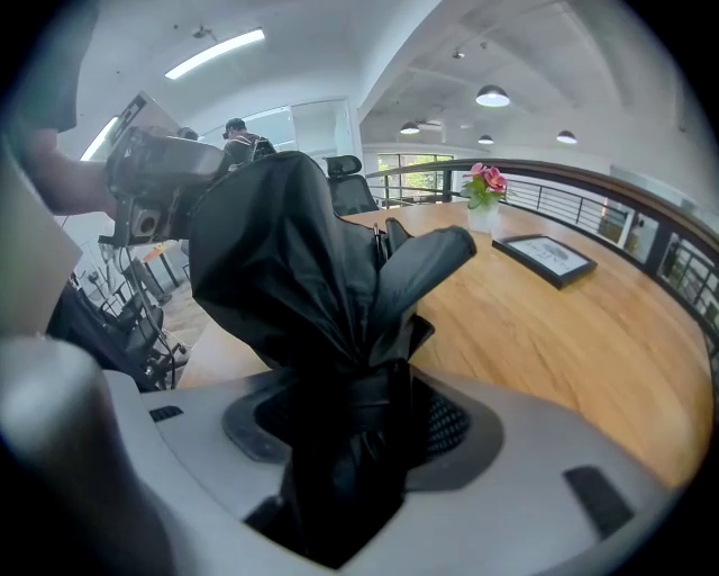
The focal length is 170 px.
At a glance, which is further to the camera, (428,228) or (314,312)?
(428,228)

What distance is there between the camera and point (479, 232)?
339 millimetres

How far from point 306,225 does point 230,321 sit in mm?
71

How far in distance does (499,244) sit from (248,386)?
388mm

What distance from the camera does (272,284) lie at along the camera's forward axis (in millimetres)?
84

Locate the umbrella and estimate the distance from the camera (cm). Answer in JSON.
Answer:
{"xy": [303, 259], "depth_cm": 8.7}

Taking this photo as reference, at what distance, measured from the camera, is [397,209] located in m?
0.590

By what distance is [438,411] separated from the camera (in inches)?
2.65

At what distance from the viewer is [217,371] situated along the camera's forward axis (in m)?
0.129

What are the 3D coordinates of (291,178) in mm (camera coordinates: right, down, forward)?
(-36, -53, 74)

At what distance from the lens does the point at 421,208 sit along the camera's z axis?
0.575 metres

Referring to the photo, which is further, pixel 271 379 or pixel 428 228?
pixel 428 228

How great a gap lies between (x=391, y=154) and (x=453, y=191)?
4.326 metres

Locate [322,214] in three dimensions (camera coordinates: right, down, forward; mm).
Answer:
(-21, -37, 84)

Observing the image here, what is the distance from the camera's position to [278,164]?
0.070m

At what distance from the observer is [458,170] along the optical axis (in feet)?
2.984

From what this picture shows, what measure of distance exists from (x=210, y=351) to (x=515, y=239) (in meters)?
0.541
